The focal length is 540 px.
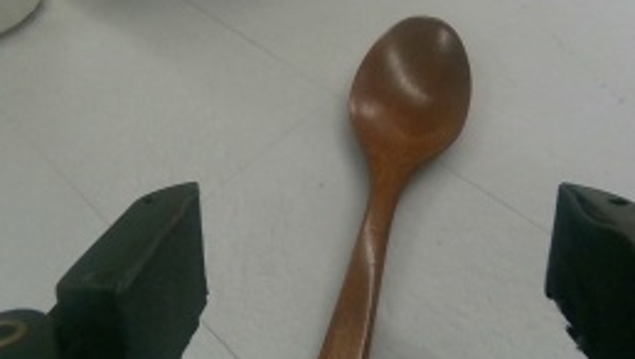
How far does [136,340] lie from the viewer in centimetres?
7.0

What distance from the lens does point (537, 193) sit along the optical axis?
0.576 feet

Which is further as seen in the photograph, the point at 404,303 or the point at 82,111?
the point at 82,111

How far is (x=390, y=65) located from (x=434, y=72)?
0.051 feet

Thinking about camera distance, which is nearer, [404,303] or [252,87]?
[404,303]

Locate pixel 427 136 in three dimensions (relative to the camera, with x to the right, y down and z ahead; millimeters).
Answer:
(37, -14, 178)

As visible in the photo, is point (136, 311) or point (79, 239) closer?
point (136, 311)

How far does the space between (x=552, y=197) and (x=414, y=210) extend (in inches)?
1.81

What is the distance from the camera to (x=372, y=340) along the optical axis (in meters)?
0.15

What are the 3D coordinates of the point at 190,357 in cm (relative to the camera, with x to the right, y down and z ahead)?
(-3.5, 5.0, 14.8)

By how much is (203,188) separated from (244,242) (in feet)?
0.09

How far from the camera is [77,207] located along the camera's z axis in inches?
7.07

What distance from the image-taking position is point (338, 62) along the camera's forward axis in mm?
217

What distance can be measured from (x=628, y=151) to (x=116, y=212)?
0.18m

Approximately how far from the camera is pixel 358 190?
0.587ft

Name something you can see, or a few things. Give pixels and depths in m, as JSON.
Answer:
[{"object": "wooden spoon", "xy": [375, 227], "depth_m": 0.161}]

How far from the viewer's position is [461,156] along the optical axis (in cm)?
18.6

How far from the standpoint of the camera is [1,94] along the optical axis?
21.3 centimetres
